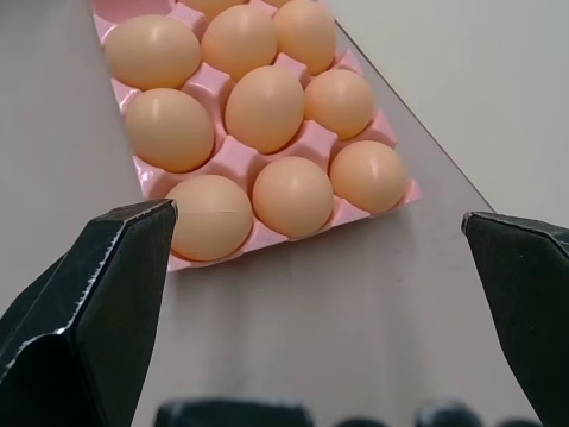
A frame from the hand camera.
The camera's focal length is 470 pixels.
(1) Give me the difference in range between the spot at pixel <264, 100> and the spot at pixel <138, 308>, the first being farther. Give it in millimetres. Digits only.
Solution: 149
(2) How far does the camera sit from the spot at pixel <567, 283>, in millimetres? Digits only.
Solution: 69
(3) What distance is the spot at pixel <292, 85> from the camera at, in millimetres? Digits only.
Solution: 231
